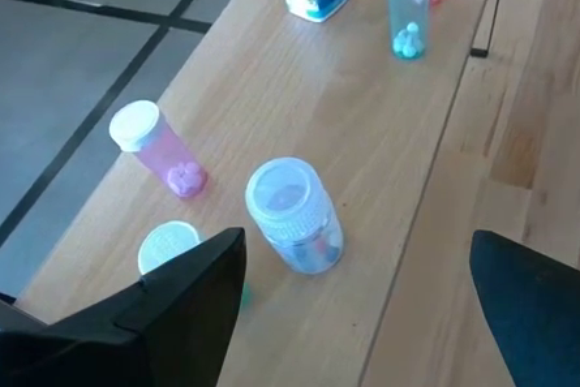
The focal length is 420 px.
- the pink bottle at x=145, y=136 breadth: 22 mm
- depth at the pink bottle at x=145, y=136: 200 mm
